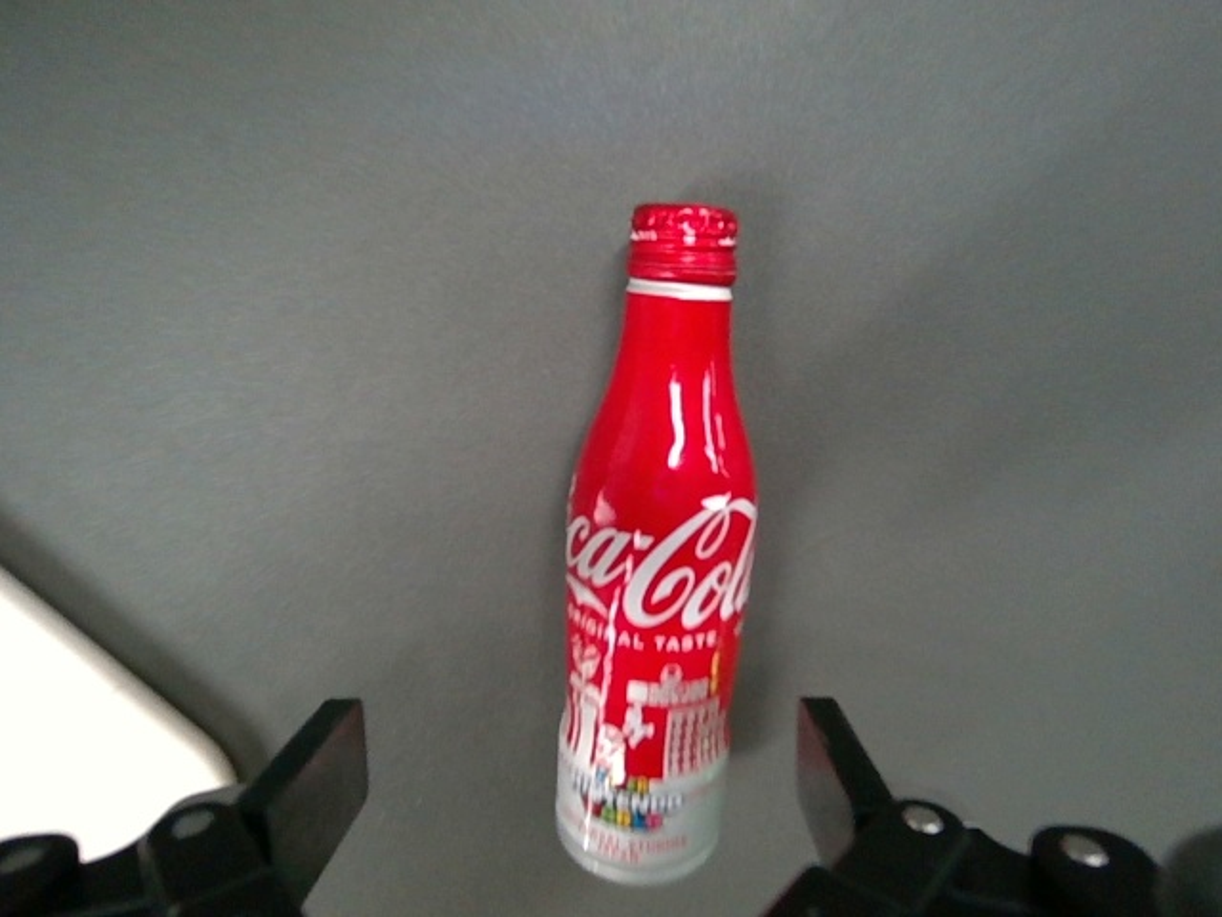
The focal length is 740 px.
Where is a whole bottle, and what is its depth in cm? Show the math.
Location: (659, 575)
Edge pixels: (565, 538), (755, 551)
Span in the image = sqrt((755 - 565)^2 + (551 - 538)^2) = 190 px
Real span: about 4.6 cm
Depth = focal length * real span / span in the image = 740 * 4.6 / 190 = 17.9 cm
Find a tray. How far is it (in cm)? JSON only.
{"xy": [77, 747], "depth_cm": 23.3}
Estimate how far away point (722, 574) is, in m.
0.169
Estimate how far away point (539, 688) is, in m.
0.239
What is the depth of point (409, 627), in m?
0.231
